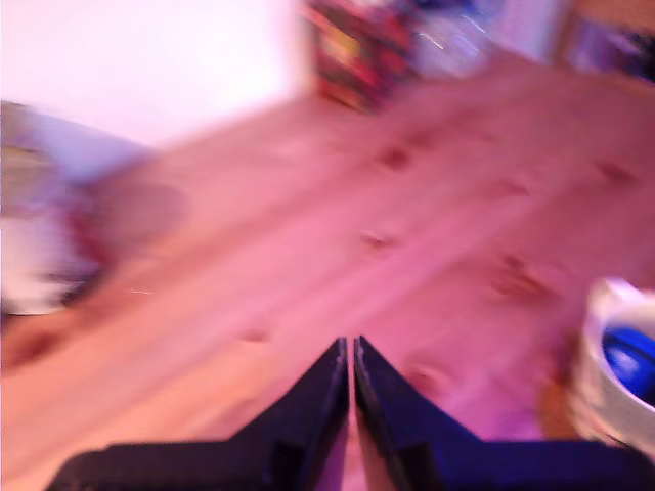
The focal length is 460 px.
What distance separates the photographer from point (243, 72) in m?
0.614

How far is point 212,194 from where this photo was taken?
1.722ft

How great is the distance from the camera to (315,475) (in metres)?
0.074

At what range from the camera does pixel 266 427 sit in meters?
0.081

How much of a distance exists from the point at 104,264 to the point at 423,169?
351 mm

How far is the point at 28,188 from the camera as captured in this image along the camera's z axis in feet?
1.262

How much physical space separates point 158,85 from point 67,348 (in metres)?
0.327

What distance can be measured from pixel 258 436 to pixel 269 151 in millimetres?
524

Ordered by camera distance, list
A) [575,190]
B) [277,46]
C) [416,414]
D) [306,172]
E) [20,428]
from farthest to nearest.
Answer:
[277,46] → [306,172] → [575,190] → [20,428] → [416,414]

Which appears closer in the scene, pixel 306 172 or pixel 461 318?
pixel 461 318

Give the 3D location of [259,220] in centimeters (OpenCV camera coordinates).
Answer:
(-7.5, -3.1, 48.7)

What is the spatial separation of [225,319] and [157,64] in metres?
0.334

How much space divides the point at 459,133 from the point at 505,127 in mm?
56

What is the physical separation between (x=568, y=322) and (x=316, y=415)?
0.344m

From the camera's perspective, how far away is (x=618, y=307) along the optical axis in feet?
0.947

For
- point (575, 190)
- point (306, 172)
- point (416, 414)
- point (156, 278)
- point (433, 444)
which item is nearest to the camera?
point (433, 444)

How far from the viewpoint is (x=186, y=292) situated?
1.400 feet

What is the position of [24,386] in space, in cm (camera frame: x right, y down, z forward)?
(-24.7, 11.0, 37.3)

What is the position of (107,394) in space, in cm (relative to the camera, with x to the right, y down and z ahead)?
(-17.3, 11.3, 36.1)

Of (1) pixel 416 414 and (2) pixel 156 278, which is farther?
(2) pixel 156 278

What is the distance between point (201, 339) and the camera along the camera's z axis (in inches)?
15.32

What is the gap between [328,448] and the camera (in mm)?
85

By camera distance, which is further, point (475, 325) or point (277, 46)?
point (277, 46)
